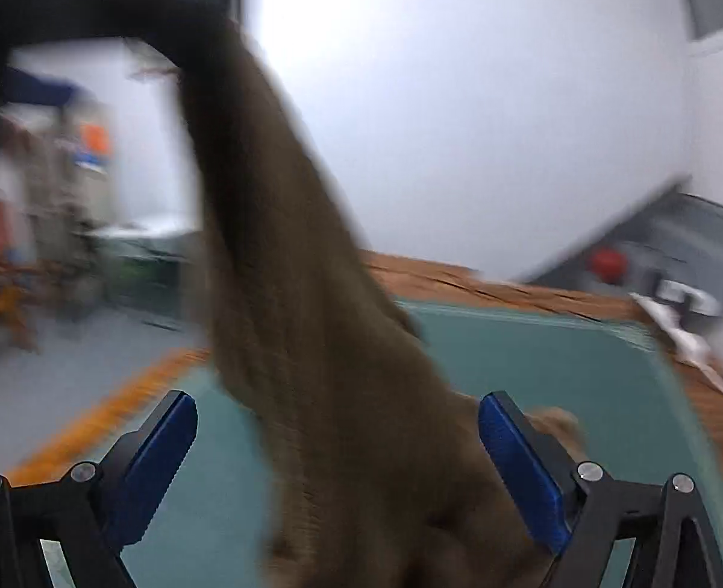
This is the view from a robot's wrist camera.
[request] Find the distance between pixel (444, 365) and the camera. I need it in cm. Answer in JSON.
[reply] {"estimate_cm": 54}
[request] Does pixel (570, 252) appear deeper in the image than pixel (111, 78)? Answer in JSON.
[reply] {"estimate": false}
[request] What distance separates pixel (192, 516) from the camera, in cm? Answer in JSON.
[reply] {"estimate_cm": 29}
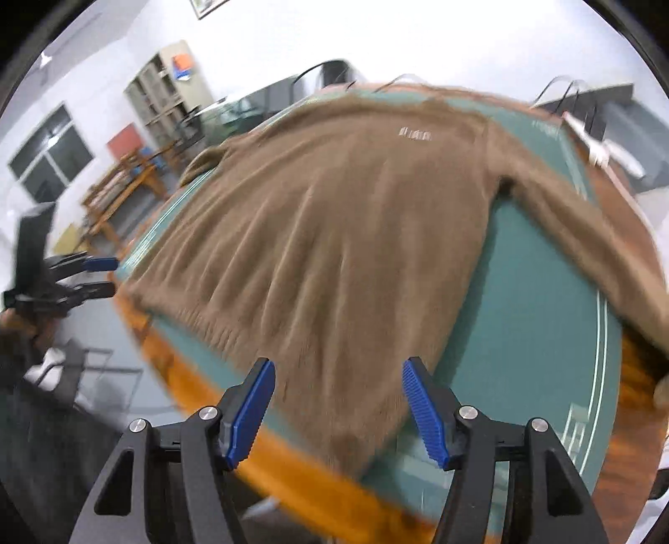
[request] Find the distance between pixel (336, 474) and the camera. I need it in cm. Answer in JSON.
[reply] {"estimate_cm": 15}
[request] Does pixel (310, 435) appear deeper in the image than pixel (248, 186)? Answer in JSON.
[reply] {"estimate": false}
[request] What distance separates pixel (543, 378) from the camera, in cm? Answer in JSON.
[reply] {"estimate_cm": 15}
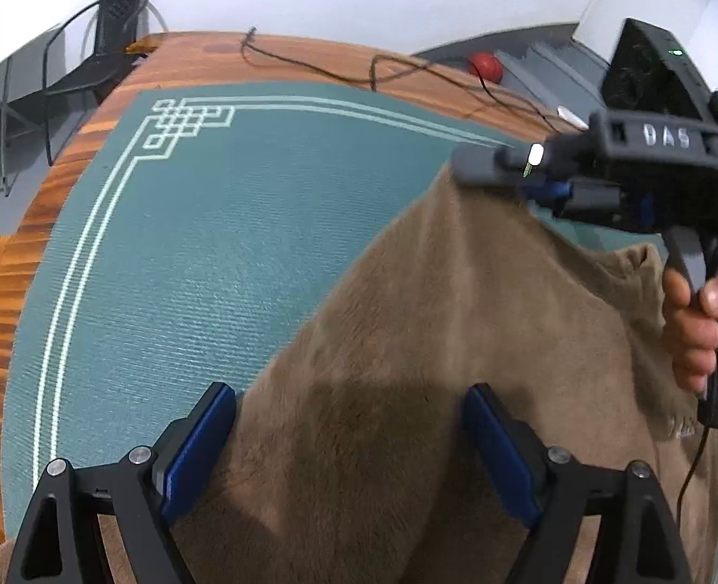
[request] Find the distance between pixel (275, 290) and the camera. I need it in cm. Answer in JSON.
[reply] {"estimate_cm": 15}
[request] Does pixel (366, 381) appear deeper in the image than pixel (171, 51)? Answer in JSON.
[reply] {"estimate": false}
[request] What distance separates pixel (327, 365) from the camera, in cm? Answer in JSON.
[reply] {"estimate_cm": 13}
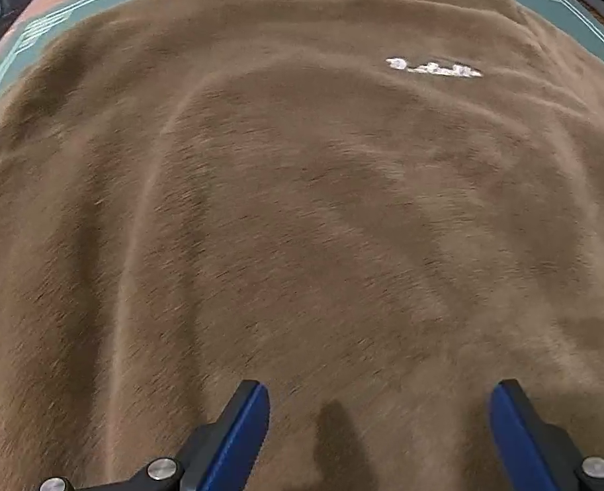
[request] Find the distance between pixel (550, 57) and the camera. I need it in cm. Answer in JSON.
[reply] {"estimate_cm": 28}
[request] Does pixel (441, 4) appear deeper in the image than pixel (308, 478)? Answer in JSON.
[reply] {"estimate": true}
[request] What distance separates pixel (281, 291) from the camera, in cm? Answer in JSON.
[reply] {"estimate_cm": 18}
